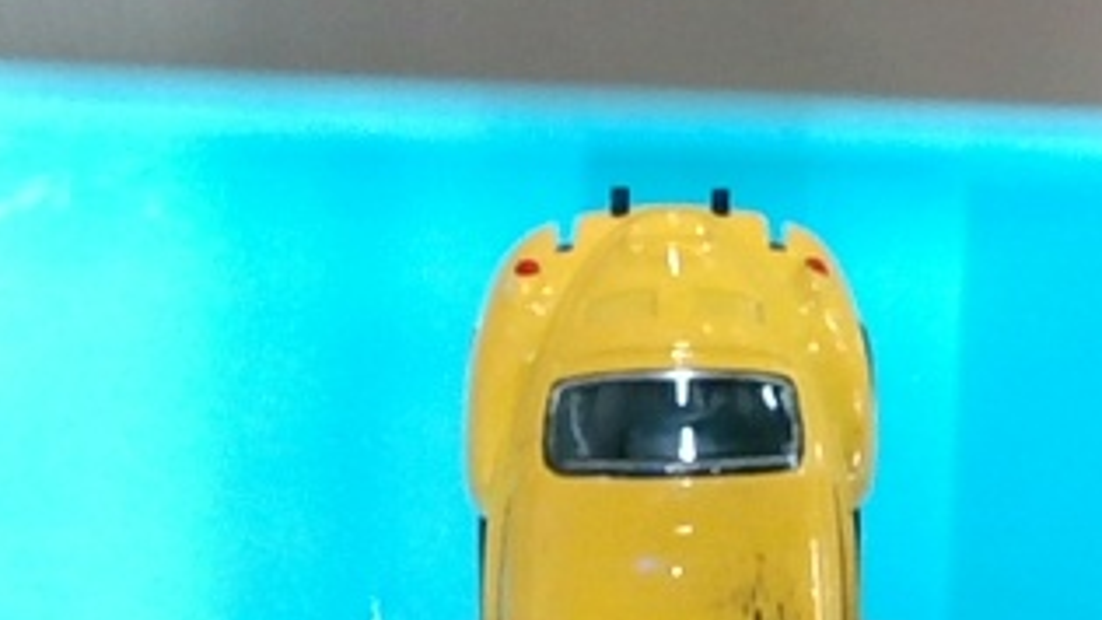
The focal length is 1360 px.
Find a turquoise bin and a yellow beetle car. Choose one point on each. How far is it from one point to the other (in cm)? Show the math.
Turquoise bin: pixel (47, 492), depth ~ 28.2 cm
Yellow beetle car: pixel (669, 597), depth ~ 13.5 cm
Offset across the image ~ 14.2 cm
Depth offset = 28.2 - 13.5 = 14.7 cm
Straight-line distance = sqrt(offset across the image**2 + depth offset**2) = sqrt(14.2**2 + 14.7**2) = 20.4 cm
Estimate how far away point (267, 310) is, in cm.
29.6
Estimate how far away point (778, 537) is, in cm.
13.7
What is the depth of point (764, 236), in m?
0.156
